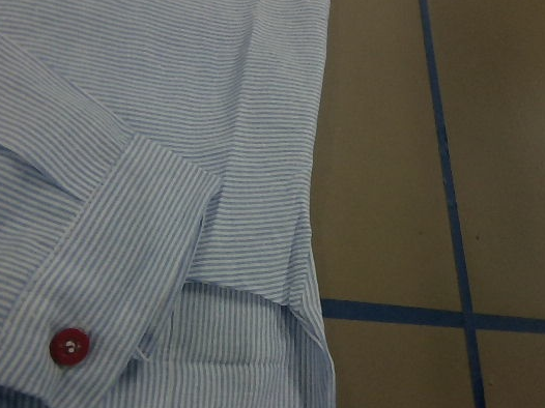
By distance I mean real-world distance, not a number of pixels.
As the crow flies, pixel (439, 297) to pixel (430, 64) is 18 cm.
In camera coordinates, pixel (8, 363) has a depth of 19 cm.
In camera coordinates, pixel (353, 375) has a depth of 26 cm.
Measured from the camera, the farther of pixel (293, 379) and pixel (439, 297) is pixel (439, 297).
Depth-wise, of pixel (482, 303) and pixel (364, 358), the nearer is pixel (364, 358).
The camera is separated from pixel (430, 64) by 38 cm.
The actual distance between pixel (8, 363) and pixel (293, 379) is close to 13 cm.
